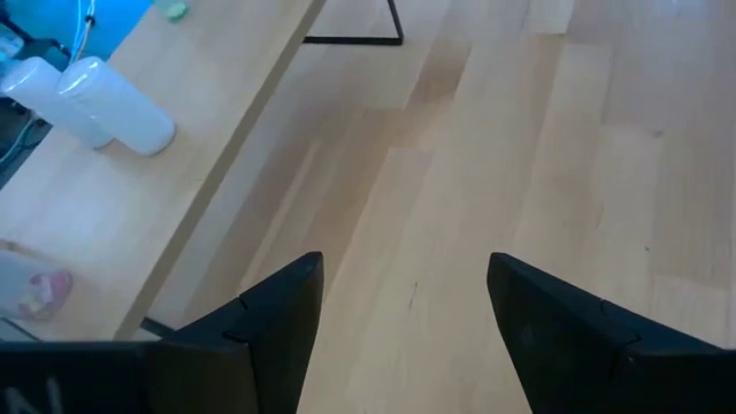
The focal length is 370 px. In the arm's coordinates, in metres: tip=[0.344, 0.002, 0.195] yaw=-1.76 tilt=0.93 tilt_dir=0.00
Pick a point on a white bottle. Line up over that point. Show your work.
White bottle: at (96, 90)
Where the gripper would land: (451, 376)
Error right in the picture ≈ -0.179 m
Error up in the picture ≈ 0.134 m
Picture right, in the arm's axes = (cos(yaw), sin(yaw)) = (cos(-1.76), sin(-1.76)) = (-0.188, -0.982)
Picture up, in the arm's axes = (-sin(yaw), cos(yaw)) = (0.982, -0.188)
Move = error right * picture right + error up * picture up = -0.179 * (-0.188, -0.982) + 0.134 * (0.982, -0.188) = (0.165, 0.151) m
Goal = tip + move = (0.344, 0.002) + (0.165, 0.151) = (0.509, 0.153) m
Distance to move = sqrt(0.165^2 + 0.151^2) = 0.224 m
Lined up already (within 0.02 m)? 0.224 >= 0.02, so no
